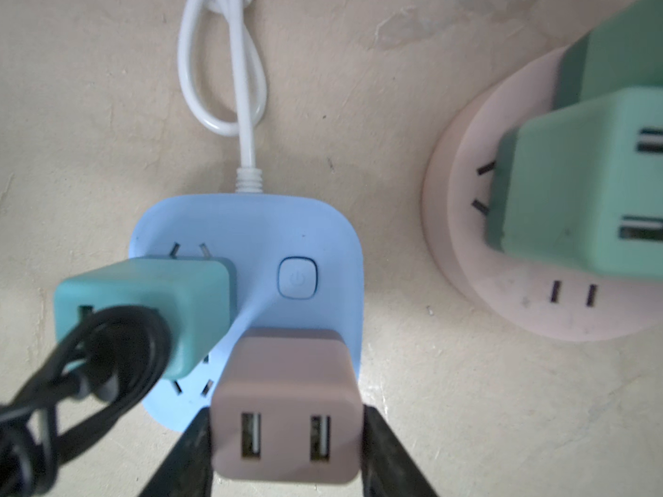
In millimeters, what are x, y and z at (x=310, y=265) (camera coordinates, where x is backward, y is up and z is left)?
(-123, -6, 9)

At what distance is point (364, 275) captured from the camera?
0.509 feet

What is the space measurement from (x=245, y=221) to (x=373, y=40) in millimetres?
95

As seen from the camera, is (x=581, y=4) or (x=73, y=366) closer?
(x=73, y=366)

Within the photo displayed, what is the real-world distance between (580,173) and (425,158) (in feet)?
0.230

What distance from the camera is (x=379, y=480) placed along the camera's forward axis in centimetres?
7.6

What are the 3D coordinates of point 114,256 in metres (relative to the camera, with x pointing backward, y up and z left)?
(-0.149, -0.004, 0.112)

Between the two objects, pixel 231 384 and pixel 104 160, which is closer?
pixel 231 384

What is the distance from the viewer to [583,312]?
5.21 inches

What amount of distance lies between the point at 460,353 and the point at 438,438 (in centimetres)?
4.3

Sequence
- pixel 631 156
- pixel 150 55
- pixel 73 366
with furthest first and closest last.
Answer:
pixel 150 55 → pixel 631 156 → pixel 73 366

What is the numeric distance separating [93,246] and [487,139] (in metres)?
0.183

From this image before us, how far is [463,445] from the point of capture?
169 mm

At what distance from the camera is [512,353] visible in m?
0.164

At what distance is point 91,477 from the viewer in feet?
0.532

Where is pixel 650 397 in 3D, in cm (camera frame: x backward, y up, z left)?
(-17.0, -6.5, -14.6)

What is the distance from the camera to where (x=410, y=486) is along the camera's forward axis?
0.068 metres

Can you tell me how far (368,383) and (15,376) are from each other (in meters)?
0.194

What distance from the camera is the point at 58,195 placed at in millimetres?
144

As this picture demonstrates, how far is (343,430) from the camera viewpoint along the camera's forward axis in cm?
8.2

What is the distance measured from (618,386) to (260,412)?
0.578 ft

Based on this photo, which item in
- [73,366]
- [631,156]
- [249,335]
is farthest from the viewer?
[249,335]

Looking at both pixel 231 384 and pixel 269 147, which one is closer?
pixel 231 384
